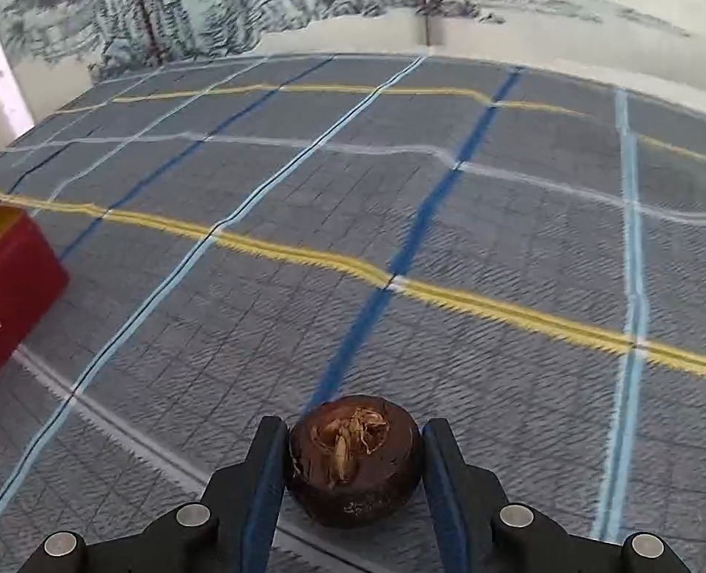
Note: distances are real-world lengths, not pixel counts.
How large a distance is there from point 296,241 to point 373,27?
20.99 inches

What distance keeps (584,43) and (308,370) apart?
0.59 meters

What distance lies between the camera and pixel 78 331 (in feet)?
0.64

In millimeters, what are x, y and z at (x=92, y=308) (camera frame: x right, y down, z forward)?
(-134, 10, 206)

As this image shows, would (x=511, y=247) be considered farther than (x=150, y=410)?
Yes

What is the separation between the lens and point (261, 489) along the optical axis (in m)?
0.08

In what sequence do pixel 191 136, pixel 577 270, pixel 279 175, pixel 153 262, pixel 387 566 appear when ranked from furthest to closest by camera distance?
1. pixel 191 136
2. pixel 279 175
3. pixel 153 262
4. pixel 577 270
5. pixel 387 566

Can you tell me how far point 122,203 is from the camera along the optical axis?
282 mm

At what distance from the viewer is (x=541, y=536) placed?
68 mm

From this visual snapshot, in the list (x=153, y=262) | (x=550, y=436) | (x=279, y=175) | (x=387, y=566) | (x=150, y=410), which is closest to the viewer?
(x=387, y=566)

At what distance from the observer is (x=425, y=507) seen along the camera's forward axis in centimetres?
12.1

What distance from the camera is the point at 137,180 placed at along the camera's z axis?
1.006 ft

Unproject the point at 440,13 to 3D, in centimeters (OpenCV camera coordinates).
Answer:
(12.5, -39.5, 55.9)

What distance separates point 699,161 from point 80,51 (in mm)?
1033

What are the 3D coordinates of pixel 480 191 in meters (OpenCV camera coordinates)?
(0.069, -0.052, 0.235)

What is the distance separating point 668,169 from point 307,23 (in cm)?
57.8

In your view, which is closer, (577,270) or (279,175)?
(577,270)

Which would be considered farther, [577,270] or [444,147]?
[444,147]

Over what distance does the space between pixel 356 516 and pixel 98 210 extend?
0.28 metres

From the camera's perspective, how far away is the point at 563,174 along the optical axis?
24.2 cm

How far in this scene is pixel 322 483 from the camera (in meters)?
0.10

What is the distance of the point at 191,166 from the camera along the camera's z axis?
0.31 metres

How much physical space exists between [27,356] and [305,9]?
633mm
